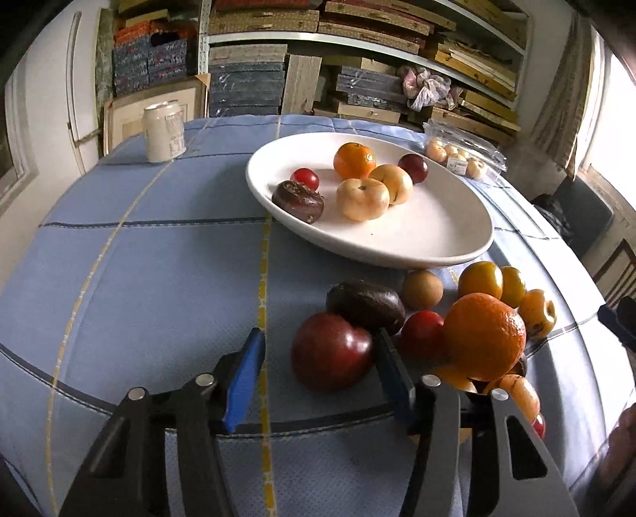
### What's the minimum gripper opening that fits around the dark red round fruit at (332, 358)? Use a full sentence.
The true width of the dark red round fruit at (332, 358) is 36 millimetres.

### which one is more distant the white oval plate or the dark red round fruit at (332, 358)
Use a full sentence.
Between the white oval plate and the dark red round fruit at (332, 358), the one lying at greater depth is the white oval plate.

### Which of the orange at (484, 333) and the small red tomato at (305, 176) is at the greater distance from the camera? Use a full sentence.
Of the orange at (484, 333) and the small red tomato at (305, 176), the camera is farther from the small red tomato.

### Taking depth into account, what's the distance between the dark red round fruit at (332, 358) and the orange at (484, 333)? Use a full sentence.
The segment joining the dark red round fruit at (332, 358) and the orange at (484, 333) has a length of 67 millimetres.

